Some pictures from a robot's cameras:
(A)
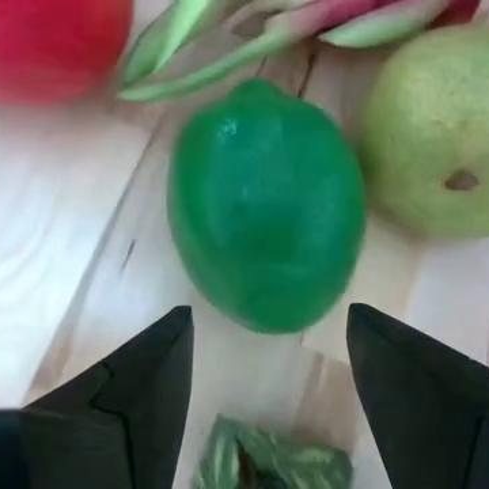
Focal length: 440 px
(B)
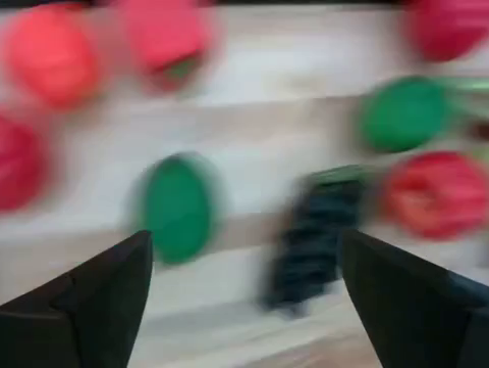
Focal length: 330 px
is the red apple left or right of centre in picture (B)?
right
